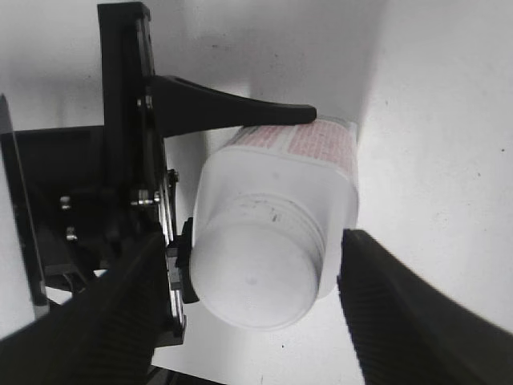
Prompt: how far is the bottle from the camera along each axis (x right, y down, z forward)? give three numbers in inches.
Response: [0.2, 0.3, 4.6]

